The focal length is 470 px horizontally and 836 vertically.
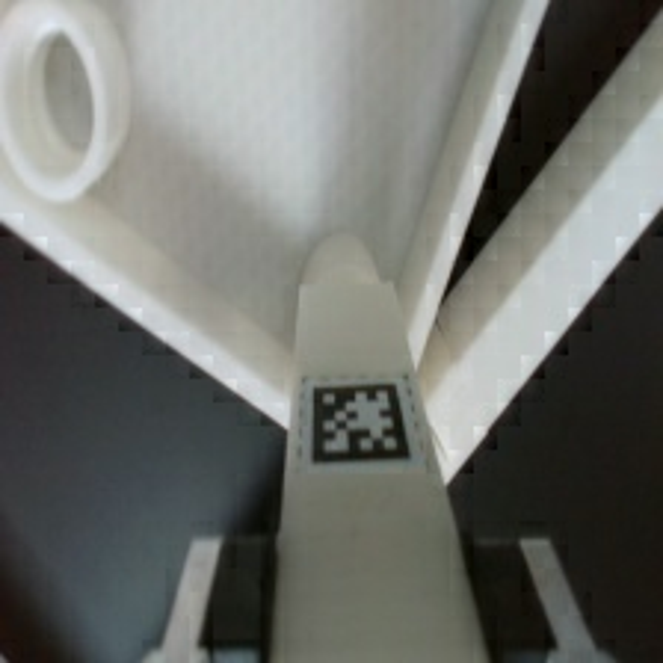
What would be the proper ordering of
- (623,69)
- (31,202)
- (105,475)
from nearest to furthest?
(31,202) < (623,69) < (105,475)

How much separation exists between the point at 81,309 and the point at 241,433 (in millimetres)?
68

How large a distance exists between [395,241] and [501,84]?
2.08 inches

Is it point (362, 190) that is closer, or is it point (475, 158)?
point (475, 158)

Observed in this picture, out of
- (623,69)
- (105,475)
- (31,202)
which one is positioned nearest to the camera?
(31,202)

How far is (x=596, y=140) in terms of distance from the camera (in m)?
0.17

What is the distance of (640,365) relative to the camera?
21.1 cm

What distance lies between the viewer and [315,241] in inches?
7.23

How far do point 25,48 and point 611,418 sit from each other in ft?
0.80

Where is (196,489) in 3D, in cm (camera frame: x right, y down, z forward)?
(-6.1, 4.0, 20.4)

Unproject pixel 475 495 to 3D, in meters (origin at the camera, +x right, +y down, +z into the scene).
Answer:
(0.064, 0.044, 0.216)

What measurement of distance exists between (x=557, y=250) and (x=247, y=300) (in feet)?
0.38

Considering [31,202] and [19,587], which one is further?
[19,587]

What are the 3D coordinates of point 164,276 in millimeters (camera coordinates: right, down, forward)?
(-62, -10, 170)

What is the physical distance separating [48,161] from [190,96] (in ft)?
0.15

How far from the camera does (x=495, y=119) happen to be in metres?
0.15

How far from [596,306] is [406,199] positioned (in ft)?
0.29

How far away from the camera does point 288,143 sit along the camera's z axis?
0.17m

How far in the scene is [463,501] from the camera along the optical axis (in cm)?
21.6

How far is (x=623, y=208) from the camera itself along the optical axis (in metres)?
0.16

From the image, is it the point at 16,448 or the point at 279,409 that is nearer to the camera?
the point at 279,409

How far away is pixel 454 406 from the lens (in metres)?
0.17

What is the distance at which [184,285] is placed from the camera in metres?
0.17
